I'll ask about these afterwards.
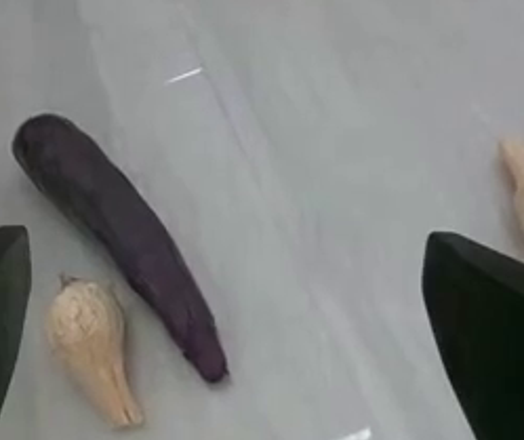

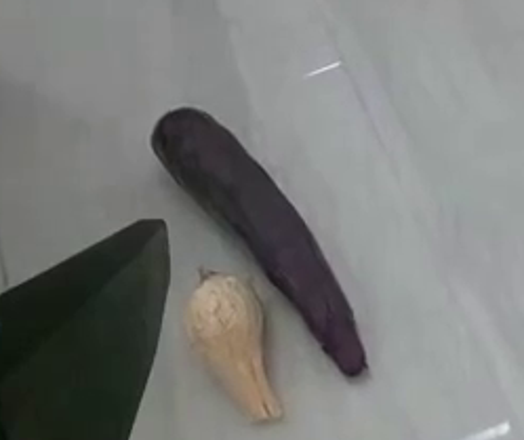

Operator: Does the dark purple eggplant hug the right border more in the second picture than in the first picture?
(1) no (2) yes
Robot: (2) yes
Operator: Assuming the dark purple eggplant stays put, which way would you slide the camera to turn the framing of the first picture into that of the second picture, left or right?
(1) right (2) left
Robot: (2) left
